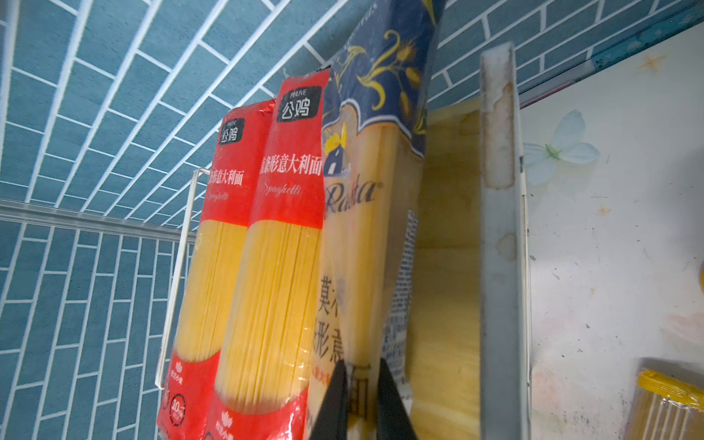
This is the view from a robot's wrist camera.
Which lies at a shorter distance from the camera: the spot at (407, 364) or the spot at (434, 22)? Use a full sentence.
Out of the spot at (407, 364) and the spot at (434, 22), closest to the camera is the spot at (434, 22).

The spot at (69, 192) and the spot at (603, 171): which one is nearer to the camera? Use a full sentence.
Between the spot at (69, 192) and the spot at (603, 171), the lens is nearest to the spot at (603, 171).

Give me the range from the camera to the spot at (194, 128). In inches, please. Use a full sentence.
From the lens, the spot at (194, 128) is about 16 inches away.

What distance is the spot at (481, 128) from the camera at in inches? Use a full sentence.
The depth of the spot at (481, 128) is 4 inches.

